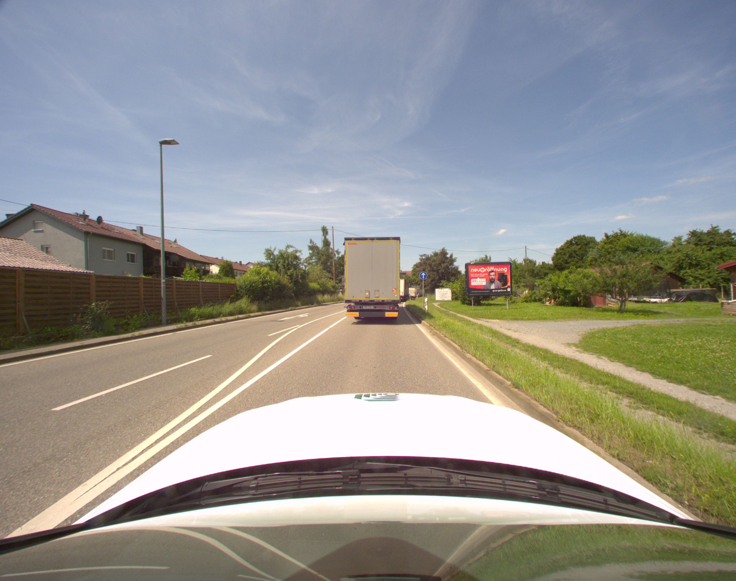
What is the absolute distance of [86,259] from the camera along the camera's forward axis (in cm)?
2657

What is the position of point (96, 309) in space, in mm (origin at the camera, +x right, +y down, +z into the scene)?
(-9240, 674, 9197)

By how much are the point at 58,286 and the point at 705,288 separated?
51.7 metres

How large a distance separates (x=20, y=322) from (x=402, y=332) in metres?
11.1

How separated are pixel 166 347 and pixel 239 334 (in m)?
2.53

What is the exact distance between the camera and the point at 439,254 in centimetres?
4847

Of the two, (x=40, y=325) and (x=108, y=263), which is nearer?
(x=40, y=325)

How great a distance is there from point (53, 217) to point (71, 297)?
2777 centimetres

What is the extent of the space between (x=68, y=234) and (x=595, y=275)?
48.5 metres

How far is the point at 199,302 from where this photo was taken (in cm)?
1511

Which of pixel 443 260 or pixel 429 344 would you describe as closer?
pixel 429 344

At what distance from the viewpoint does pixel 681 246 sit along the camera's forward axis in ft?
132

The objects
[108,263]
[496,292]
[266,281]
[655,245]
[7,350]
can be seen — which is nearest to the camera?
[7,350]

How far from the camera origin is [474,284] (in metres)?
23.4

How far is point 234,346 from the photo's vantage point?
7802mm

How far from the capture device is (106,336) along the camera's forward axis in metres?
9.25

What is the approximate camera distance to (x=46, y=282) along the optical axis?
8169mm

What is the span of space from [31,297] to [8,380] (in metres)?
4.54

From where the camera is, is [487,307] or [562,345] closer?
[562,345]

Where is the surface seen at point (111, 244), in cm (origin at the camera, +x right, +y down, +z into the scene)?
(-2782, -462, 2927)

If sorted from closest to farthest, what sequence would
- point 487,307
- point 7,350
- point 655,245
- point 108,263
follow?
point 7,350 → point 487,307 → point 108,263 → point 655,245

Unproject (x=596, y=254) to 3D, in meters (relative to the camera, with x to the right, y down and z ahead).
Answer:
(40.33, -6.24, 49.81)

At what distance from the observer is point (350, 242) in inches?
497
